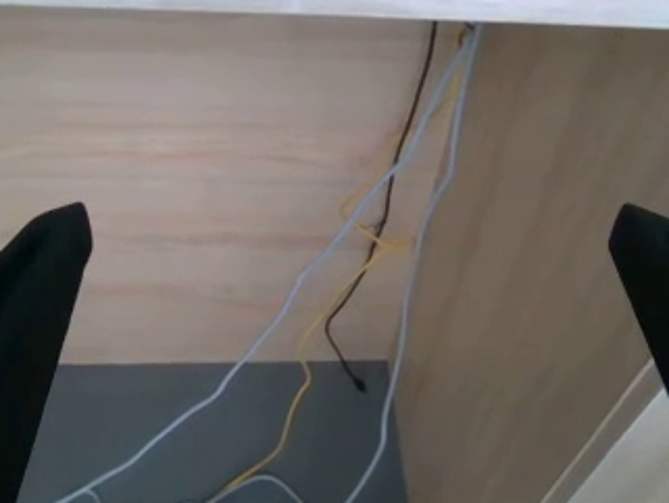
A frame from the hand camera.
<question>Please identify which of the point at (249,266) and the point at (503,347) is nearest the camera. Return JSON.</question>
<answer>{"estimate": "point at (503,347)"}</answer>
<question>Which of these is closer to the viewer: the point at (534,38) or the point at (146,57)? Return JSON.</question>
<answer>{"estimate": "point at (534,38)"}</answer>
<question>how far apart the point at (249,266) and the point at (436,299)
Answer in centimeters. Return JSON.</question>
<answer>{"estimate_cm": 28.6}</answer>
